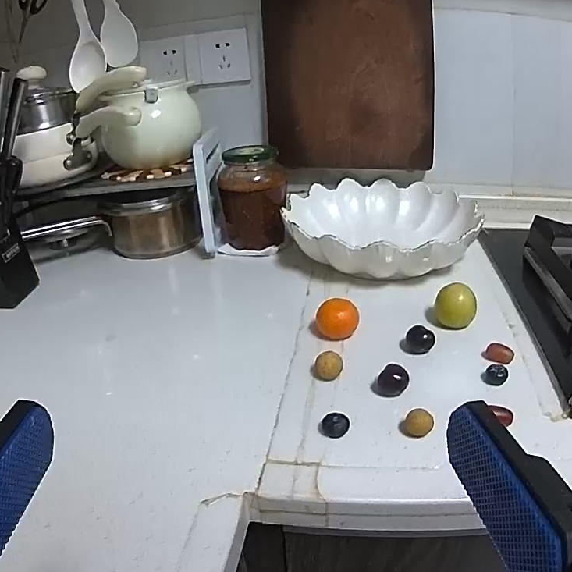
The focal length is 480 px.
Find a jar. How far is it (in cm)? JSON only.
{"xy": [250, 198], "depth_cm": 67.3}
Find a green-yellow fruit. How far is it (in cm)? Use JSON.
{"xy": [456, 304], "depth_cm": 46.8}
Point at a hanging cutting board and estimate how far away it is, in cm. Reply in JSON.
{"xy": [349, 48], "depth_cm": 67.1}
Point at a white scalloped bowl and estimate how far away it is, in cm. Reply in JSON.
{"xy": [384, 224], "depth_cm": 74.0}
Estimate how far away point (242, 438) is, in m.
0.37
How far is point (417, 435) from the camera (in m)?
0.35
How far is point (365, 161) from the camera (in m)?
0.74
